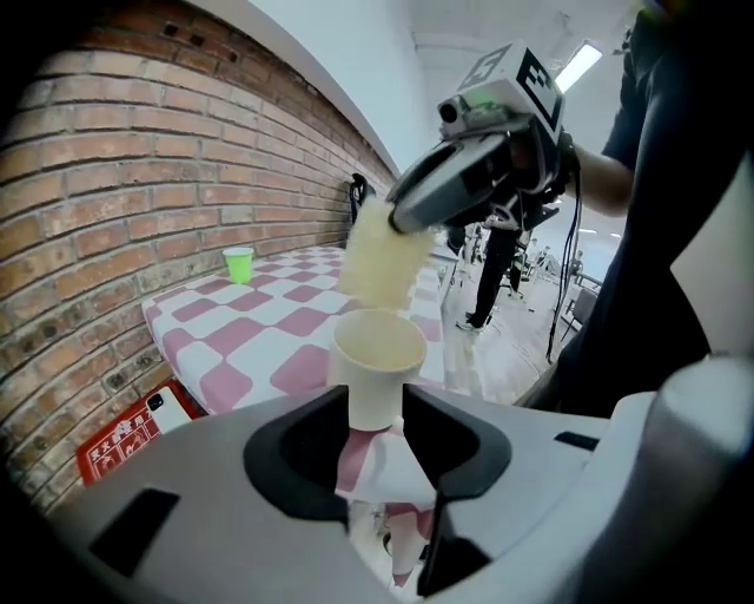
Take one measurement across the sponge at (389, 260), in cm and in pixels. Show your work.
Actual size ≈ 6.8 cm
Endpoints: (348, 241), (418, 273)
Apparent size = √((418 - 348)² + (273 - 241)²) = 77 px
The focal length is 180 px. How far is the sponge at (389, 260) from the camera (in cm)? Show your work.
Depth = focal length · actual size / apparent size = 180 · 6.8 / 77 = 15.9 cm
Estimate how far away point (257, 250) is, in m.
0.548
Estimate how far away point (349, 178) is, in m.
1.005
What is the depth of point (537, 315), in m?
2.773
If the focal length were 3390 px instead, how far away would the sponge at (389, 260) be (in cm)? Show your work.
Depth = focal length · actual size / apparent size = 3390 · 6.8 / 77 = 299.4 cm
